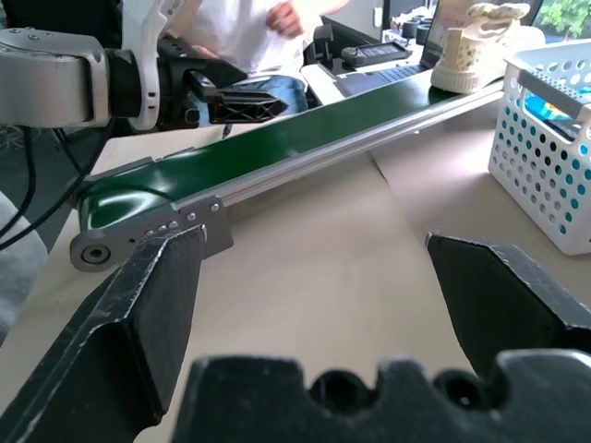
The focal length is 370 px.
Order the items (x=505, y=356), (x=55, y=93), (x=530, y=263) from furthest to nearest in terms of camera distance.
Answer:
(x=55, y=93) > (x=530, y=263) > (x=505, y=356)

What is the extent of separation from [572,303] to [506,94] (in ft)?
1.204

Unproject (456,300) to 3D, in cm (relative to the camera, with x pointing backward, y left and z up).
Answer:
(-9.0, -4.1, -2.0)

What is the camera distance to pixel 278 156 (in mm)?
347

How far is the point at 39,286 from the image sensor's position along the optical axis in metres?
0.324

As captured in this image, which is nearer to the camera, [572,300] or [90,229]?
[572,300]

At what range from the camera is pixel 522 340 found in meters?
0.067

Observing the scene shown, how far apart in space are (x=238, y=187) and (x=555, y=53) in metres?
0.331

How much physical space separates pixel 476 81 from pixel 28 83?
450 millimetres

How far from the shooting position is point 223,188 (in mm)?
315

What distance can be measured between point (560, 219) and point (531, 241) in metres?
0.032

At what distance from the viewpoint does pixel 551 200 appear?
0.322 m

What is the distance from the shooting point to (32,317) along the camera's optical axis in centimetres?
29.8

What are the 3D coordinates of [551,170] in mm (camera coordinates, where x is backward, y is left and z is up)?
(-315, -226, 44)

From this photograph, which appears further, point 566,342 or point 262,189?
point 262,189

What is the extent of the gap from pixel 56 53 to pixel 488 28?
42.8 cm

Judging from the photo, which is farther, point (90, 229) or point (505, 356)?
point (90, 229)

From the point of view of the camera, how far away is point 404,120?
40.1 cm

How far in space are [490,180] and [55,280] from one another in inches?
18.02

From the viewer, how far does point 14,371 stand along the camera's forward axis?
0.261 metres

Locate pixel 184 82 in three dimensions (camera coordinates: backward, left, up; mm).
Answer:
(-308, 91, 117)

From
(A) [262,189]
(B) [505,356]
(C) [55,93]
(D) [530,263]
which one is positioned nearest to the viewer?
(B) [505,356]

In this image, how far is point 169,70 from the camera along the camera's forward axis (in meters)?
0.298
